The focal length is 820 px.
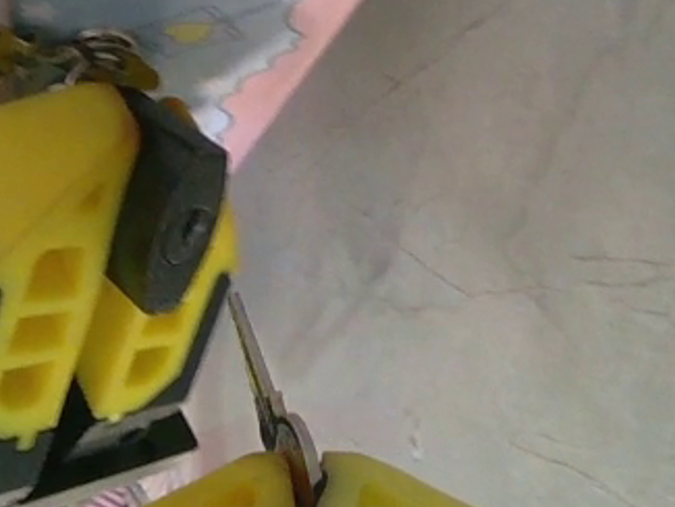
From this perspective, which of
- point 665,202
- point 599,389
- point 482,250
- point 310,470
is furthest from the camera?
point 482,250

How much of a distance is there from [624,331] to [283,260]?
153 millimetres

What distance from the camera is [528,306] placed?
161mm

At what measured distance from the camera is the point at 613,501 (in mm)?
151

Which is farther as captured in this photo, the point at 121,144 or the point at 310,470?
the point at 121,144

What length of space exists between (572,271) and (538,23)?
44mm

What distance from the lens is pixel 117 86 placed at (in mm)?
142

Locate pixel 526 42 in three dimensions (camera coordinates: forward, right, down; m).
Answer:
(0.145, 0.034, -0.038)

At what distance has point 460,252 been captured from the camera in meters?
0.178

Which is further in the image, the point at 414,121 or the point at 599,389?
the point at 414,121

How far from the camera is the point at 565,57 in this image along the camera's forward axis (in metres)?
0.137

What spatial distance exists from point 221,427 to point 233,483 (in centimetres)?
32.0

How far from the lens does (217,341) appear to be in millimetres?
371

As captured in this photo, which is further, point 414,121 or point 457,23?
point 414,121

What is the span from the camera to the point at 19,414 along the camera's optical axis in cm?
14.8

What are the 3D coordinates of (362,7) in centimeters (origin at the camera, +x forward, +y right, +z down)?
(19.5, 0.6, -6.0)

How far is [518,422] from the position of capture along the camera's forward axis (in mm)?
172

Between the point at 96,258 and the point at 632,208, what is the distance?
0.296ft

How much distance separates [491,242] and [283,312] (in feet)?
0.429

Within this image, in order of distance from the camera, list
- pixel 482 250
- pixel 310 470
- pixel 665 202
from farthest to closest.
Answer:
pixel 482 250 > pixel 665 202 > pixel 310 470

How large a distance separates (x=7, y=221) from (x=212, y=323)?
60 mm

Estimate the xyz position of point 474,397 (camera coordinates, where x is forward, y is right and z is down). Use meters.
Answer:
(0.185, 0.030, 0.032)

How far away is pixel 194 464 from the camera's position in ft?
1.525
